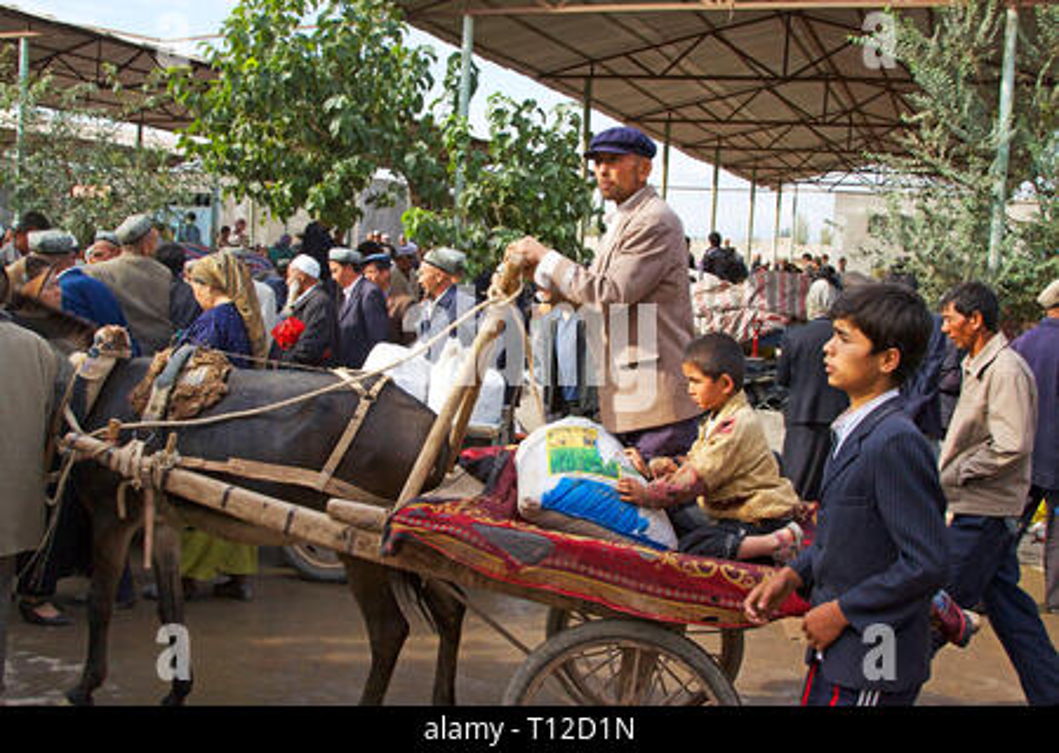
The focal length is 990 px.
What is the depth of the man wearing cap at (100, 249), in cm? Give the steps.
Edge pixels: (86, 251), (120, 251)
Actual span ≈ 25.0 cm
Span in the image = 120 - 86 = 34 px
Distance from the camera = focal length * actual span / span in the image = 990 * 25.0 / 34 = 727.9 cm
